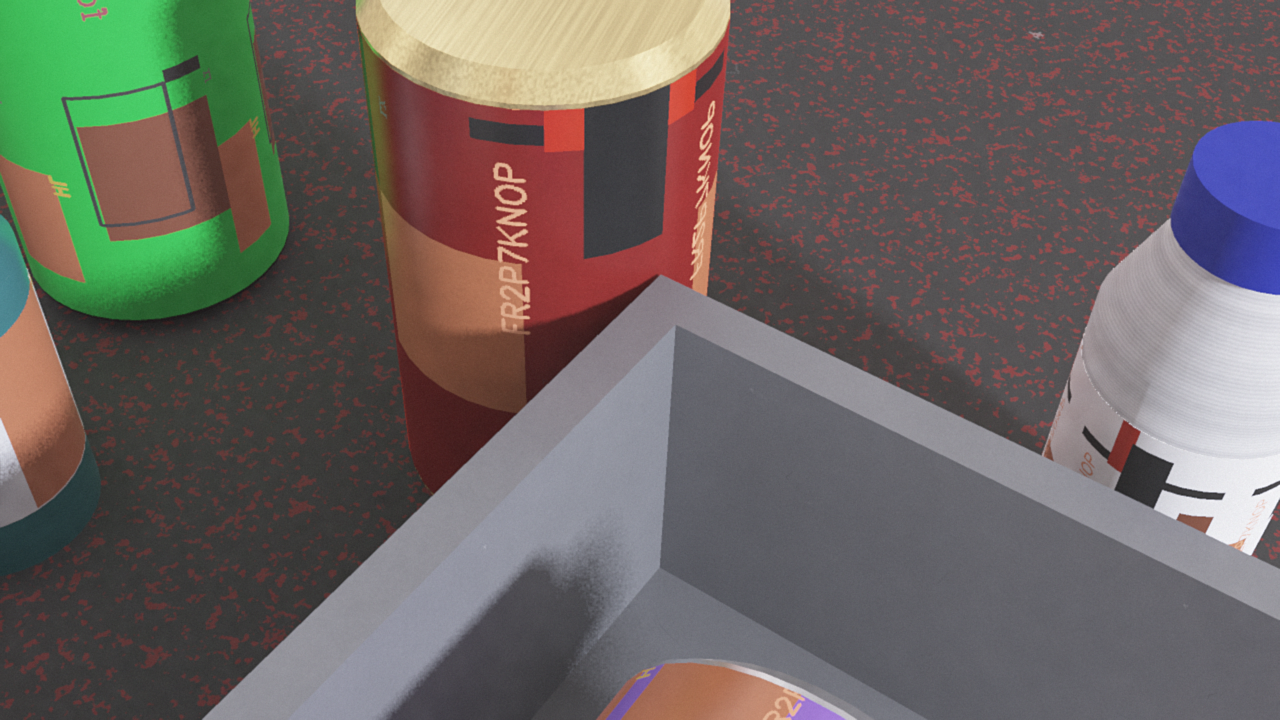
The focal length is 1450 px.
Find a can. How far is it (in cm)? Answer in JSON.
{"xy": [532, 188], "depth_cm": 24.6}
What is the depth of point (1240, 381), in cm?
24.4
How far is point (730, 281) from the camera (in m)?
0.382
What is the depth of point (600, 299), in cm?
26.7
